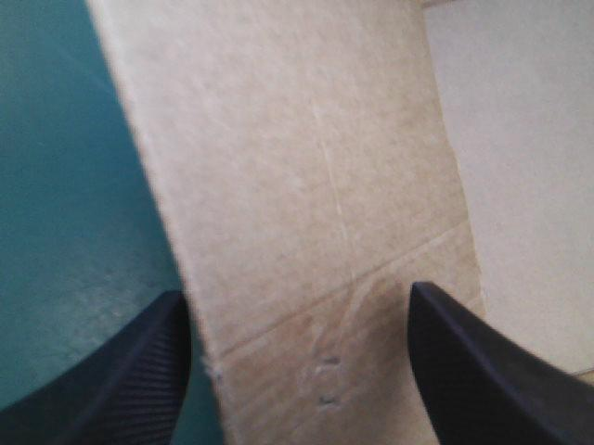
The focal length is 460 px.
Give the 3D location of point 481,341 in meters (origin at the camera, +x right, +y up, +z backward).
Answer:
(0.035, -0.027, -0.086)

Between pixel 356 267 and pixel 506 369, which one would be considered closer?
pixel 506 369

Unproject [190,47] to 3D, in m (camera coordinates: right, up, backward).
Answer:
(-0.020, 0.030, -0.091)

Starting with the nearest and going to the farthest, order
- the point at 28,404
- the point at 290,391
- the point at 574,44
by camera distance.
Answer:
the point at 28,404
the point at 290,391
the point at 574,44

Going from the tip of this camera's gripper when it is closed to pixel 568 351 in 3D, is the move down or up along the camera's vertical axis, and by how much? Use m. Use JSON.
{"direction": "down", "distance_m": 0.034}

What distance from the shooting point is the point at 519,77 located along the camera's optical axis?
183 mm

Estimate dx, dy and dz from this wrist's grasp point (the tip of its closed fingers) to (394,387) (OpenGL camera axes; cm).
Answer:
(2.6, -2.0, -0.7)

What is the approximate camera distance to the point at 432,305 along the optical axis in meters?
0.101

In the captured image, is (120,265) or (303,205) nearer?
(303,205)

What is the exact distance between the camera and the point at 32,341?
0.623 feet

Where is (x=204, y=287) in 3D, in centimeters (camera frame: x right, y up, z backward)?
(-1.7, -1.7, -8.8)

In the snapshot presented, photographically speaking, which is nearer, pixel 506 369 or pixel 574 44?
pixel 506 369

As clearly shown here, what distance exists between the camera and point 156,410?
95 millimetres

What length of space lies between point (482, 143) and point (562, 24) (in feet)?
0.181

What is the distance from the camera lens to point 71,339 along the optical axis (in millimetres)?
191

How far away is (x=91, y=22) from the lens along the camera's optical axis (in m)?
0.174

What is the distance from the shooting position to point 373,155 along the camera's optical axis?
134 millimetres

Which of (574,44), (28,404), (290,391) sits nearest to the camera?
(28,404)

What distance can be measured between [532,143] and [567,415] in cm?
14.7

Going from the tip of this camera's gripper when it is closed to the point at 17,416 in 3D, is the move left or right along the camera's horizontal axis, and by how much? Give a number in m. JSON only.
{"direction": "left", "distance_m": 0.041}

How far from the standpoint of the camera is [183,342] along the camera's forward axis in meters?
0.111

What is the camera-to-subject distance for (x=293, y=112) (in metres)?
0.111

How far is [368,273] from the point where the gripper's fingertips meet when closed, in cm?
2.3

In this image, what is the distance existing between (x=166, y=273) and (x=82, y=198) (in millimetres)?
44

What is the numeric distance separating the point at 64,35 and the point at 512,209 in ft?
0.614

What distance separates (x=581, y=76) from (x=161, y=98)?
0.566ft

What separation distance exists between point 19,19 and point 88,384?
151 millimetres
